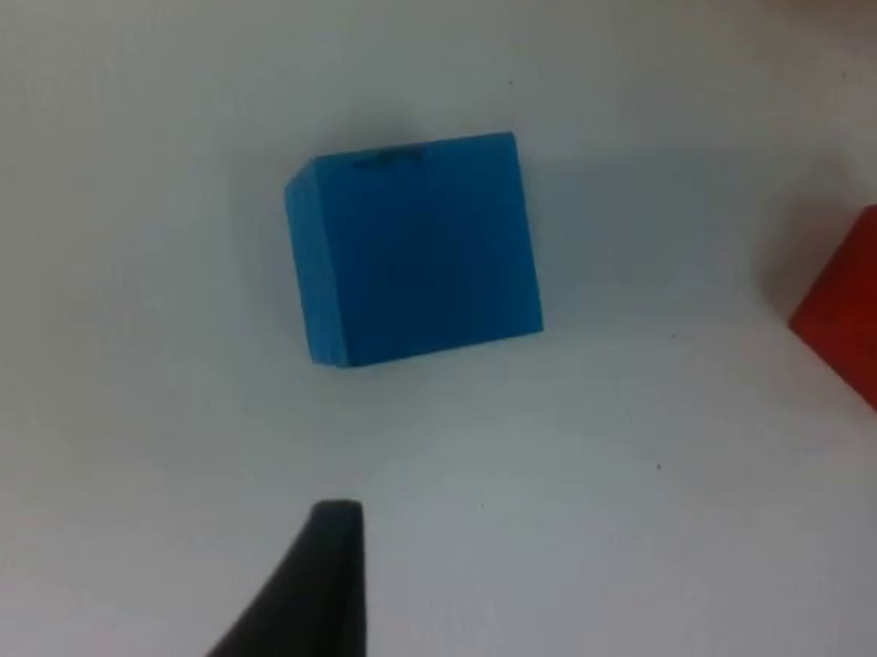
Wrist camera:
The real width of the blue cube located at (x=413, y=261) is roughly 63 mm.
A straight line from the blue cube located at (x=413, y=261) to the red cube located at (x=834, y=320) would be 146 mm long.
